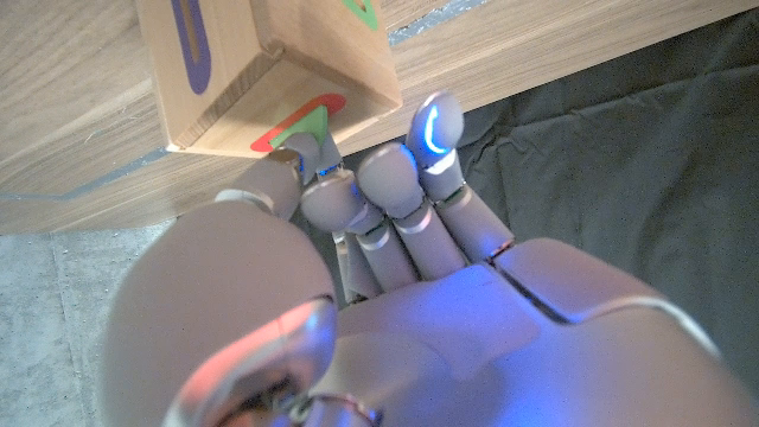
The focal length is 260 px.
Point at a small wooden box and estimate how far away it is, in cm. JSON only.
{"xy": [269, 64], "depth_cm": 9.4}
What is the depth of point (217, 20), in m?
0.097
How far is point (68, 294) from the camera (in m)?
0.542
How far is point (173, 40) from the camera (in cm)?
11.3
